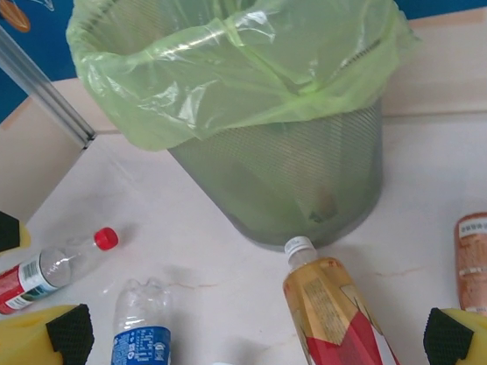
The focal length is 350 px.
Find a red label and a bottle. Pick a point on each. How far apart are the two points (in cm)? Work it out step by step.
Red label: at (4, 286), depth ≈ 48.0 cm
Bottle: at (141, 359), depth ≈ 33.7 cm
Difference across the image ≈ 24.3 cm
Depth difference = 48.0 - 33.7 = 14.3 cm
Distance = √(difference across the image² + depth difference²) = √(24.3² + 14.3²) = 28.2 cm
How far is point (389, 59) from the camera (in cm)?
22.0
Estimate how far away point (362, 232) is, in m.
0.393
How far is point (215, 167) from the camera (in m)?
0.295
